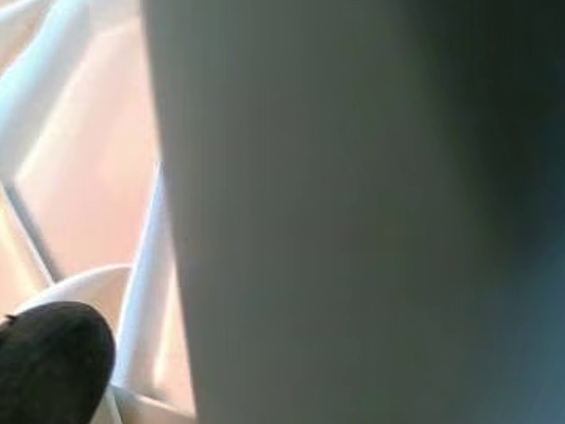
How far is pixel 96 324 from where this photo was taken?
9.1 centimetres

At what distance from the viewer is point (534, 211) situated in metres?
0.046

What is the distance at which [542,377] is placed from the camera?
0.053m

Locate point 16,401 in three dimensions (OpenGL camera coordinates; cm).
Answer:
(-2.9, -2.1, -6.7)

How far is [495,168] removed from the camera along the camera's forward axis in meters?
0.047

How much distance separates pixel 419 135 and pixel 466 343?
17 mm

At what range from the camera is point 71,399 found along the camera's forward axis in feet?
0.260

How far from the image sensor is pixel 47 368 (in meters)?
0.075

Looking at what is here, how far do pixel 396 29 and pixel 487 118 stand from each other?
14 mm

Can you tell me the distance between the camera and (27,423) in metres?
0.068

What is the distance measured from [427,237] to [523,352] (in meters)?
0.012

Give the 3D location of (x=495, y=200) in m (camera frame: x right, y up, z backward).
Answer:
(0.015, 0.001, -0.047)

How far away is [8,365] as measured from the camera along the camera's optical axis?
7.1cm

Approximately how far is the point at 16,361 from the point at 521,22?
6.2 centimetres

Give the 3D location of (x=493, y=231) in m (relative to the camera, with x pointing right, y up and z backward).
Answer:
(0.015, -0.001, -0.047)

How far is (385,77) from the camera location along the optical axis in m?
0.055
